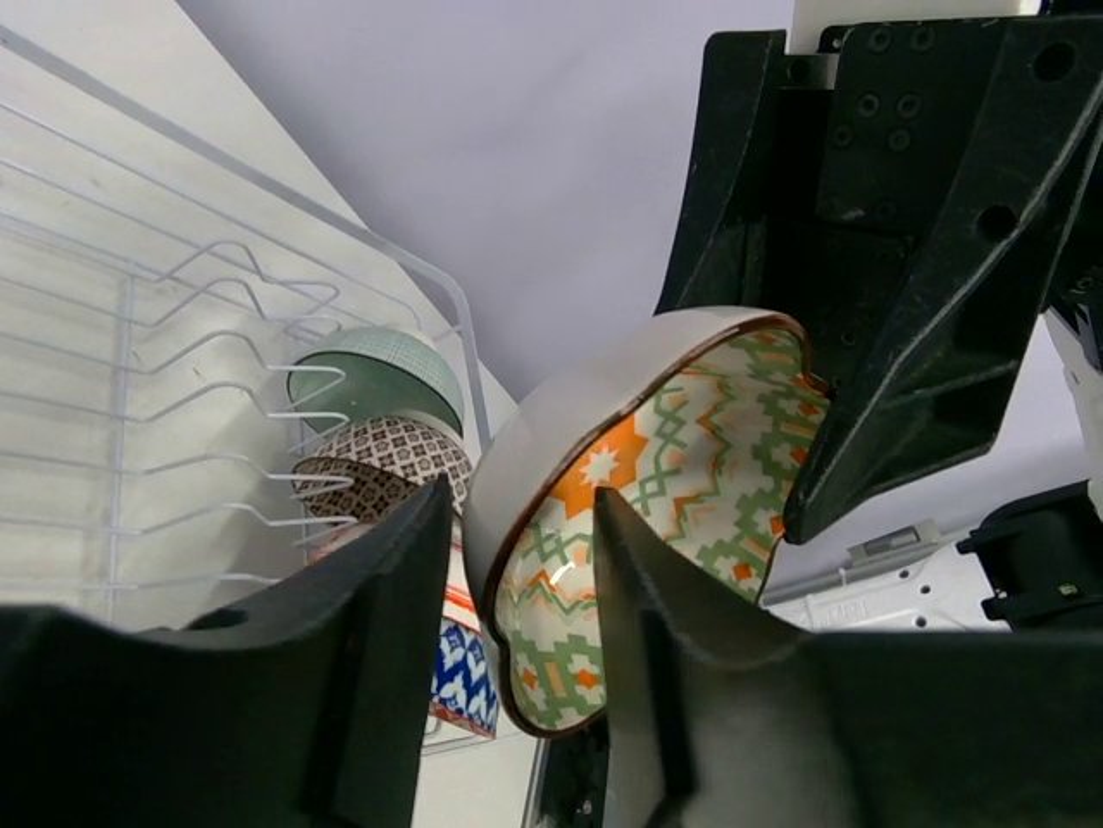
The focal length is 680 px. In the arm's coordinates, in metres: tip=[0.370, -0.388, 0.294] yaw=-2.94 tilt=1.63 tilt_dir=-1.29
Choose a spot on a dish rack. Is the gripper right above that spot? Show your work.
Dish rack: pixel (169, 276)
Where the gripper would land: (12, 759)
Error right in the picture: about -0.060 m, ignoring height (the point only appears right of the landing spot because of the viewpoint)
Error up in the picture: about 0.267 m
Picture right, in the arm's axes = (cos(yaw), sin(yaw)) = (cos(-2.94), sin(-2.94)) = (-0.980, -0.200)
Picture up, in the arm's axes = (-sin(yaw), cos(yaw)) = (0.200, -0.980)
Move = error right * picture right + error up * picture up = -0.060 * (-0.980, -0.200) + 0.267 * (0.200, -0.980) = (0.112, -0.250) m
New position = tip + move = (0.370, -0.388) + (0.112, -0.250) = (0.482, -0.638) m
Distance to move = sqrt(0.112^2 + (-0.250)^2) = 0.274 m
Lined up (within 0.02 m)? 0.274 >= 0.02, so no
